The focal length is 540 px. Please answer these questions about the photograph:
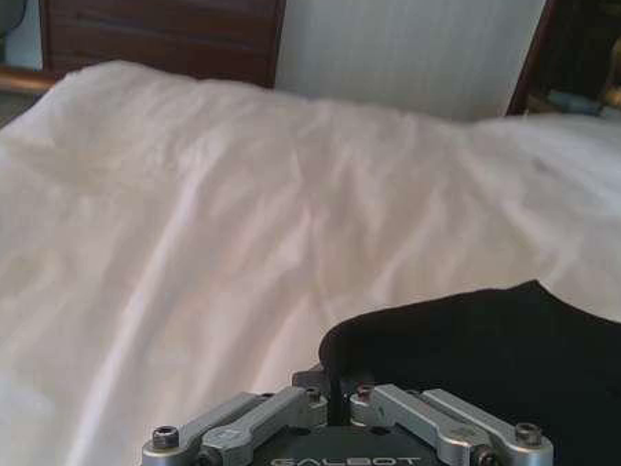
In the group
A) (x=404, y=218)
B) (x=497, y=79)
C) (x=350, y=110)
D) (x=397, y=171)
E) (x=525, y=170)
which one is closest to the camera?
(x=404, y=218)

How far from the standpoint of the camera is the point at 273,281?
597mm

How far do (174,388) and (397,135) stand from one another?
889 mm

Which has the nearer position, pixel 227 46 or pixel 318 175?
pixel 318 175

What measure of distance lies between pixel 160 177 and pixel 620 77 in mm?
2066

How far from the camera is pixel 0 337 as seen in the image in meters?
0.447

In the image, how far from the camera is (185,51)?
269.8cm

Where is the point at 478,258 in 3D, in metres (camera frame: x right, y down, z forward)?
(0.228, 0.035, 0.745)

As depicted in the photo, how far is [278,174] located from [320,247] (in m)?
0.221

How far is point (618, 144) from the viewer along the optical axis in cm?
123.1

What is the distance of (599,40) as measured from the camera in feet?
10.126

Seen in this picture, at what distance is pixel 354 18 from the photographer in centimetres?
318.6

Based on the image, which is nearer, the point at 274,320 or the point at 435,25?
the point at 274,320

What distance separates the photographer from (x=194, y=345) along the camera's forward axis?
1.595ft

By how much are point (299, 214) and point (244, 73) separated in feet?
7.172

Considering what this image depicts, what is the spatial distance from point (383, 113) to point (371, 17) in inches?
80.10

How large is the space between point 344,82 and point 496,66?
0.944m

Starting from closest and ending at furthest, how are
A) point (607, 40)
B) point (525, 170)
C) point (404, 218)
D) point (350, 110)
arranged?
1. point (404, 218)
2. point (525, 170)
3. point (350, 110)
4. point (607, 40)

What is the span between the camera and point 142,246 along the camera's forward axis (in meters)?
0.617

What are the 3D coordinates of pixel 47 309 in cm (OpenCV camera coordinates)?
(-24.1, 7.0, 48.9)

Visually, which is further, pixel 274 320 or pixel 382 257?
pixel 382 257

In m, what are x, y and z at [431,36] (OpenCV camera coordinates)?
(0.717, -1.162, 3.280)

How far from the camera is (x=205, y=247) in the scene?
2.091ft
